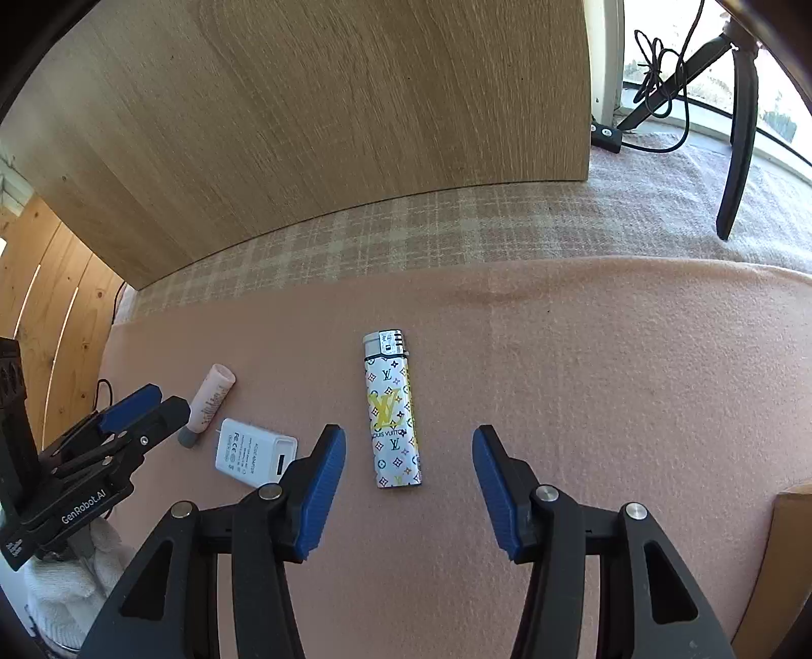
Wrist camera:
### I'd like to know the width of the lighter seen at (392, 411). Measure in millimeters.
About 23 mm across.

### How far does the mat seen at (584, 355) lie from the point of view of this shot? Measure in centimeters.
Approximately 14.2 cm.

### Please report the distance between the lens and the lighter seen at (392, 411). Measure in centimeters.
The lighter seen at (392, 411) sits about 15.3 cm away.

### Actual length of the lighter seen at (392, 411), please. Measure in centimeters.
Roughly 8.1 cm at its longest.

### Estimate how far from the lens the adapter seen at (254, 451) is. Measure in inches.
Maybe 6.1 in.

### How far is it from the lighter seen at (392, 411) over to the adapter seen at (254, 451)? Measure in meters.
Approximately 0.083 m.

